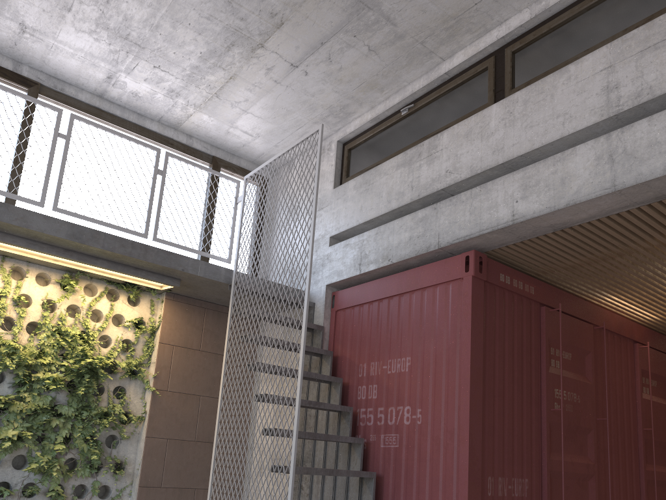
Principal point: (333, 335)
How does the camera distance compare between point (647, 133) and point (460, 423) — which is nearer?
point (647, 133)

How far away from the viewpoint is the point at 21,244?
16.2ft

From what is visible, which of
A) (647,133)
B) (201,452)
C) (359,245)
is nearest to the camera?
(647,133)

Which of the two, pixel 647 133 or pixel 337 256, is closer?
pixel 647 133

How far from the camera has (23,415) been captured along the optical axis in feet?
17.5

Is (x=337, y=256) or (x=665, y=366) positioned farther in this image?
(x=665, y=366)

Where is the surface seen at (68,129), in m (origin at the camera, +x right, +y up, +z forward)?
(-2.34, 1.82, 5.04)

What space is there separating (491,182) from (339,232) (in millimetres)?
1986

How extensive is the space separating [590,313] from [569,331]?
20.8 inches

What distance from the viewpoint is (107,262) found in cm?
538

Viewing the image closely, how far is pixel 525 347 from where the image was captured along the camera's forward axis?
5.12 metres

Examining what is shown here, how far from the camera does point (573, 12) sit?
4394mm

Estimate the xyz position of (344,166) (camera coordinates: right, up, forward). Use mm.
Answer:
(129, 1925, 6477)

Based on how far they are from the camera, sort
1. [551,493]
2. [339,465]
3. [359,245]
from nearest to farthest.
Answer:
[551,493] → [339,465] → [359,245]

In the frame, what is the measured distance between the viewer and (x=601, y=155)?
3.90 meters

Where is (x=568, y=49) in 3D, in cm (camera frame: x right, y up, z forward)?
(182, 221, 441)

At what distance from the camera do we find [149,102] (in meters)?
6.33

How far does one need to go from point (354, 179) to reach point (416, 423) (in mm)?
2783

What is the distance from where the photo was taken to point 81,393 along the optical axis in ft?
18.1

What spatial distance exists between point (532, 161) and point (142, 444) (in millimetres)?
4594

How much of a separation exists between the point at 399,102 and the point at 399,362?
2.68 m

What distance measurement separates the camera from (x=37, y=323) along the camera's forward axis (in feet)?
18.5

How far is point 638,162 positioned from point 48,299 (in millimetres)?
5291
